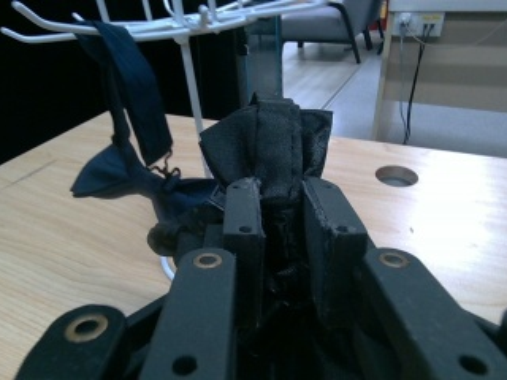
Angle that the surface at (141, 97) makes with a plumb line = 17°
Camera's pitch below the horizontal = 34°
